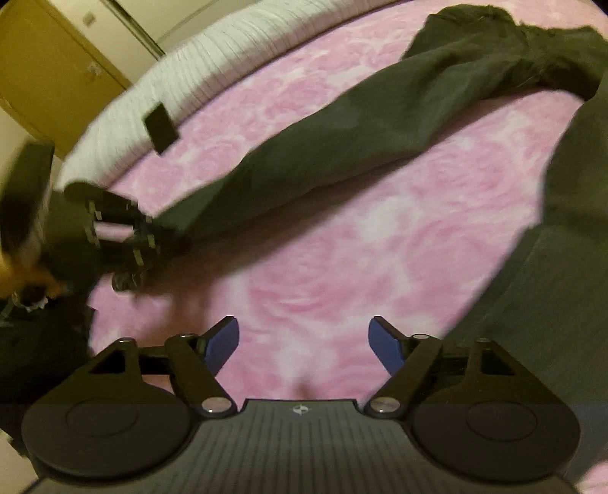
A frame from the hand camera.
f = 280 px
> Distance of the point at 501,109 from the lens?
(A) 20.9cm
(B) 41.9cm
A
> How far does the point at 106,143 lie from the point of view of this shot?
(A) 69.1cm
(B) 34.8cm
A
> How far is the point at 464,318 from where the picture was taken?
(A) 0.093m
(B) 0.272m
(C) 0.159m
C
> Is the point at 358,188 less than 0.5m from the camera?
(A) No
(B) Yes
B
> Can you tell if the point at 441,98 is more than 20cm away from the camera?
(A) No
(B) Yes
B
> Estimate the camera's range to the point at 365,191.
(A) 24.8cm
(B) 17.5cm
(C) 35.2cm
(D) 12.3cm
A
